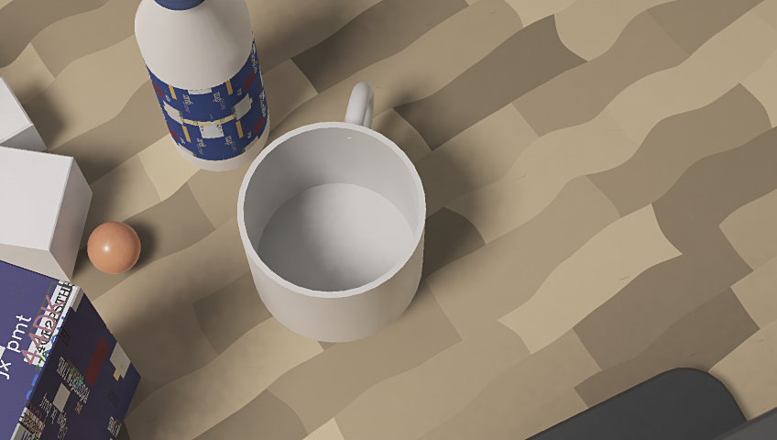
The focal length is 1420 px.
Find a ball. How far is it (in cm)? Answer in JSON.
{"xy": [114, 247], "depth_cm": 72.5}
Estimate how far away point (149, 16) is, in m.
0.65
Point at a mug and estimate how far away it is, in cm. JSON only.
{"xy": [334, 226], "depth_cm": 75.2}
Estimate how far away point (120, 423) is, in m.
0.72
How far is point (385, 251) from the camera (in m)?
0.75
